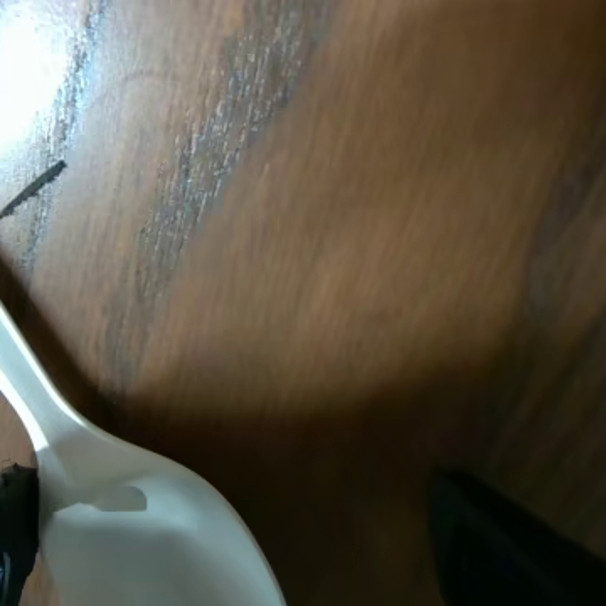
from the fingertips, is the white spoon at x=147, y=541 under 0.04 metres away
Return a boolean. True
